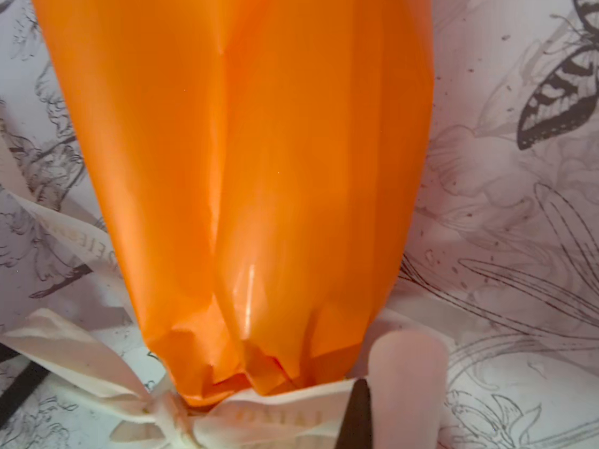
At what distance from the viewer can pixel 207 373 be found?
6.15 inches

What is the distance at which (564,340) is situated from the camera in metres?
0.120

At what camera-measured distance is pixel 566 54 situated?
0.123 metres

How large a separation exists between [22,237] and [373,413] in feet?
1.011

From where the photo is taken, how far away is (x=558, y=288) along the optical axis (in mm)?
122

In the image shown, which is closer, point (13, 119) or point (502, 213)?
point (502, 213)

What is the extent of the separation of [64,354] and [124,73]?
145 millimetres

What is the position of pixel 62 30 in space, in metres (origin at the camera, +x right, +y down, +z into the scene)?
(-0.068, -0.054, 0.118)

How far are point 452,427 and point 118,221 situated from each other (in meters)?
0.143

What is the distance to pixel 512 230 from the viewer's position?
0.131m

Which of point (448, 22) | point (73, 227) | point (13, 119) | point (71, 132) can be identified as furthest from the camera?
point (13, 119)

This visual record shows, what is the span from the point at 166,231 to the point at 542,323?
0.457ft

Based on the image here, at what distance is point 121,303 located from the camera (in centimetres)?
24.5

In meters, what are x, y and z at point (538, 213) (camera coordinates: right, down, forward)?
(0.094, -0.004, 0.127)

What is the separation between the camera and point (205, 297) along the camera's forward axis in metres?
0.146

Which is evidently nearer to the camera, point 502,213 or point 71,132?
point 502,213

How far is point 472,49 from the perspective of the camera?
0.144 meters

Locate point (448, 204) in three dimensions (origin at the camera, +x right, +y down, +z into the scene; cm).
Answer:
(6.4, -0.8, 14.5)

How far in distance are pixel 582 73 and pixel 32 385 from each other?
0.292 metres

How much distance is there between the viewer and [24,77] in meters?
0.329

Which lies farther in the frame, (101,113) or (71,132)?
(71,132)

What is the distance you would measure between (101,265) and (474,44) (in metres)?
0.247

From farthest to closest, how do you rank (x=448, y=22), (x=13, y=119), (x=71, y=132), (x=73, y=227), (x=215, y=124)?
(x=13, y=119) → (x=71, y=132) → (x=73, y=227) → (x=448, y=22) → (x=215, y=124)
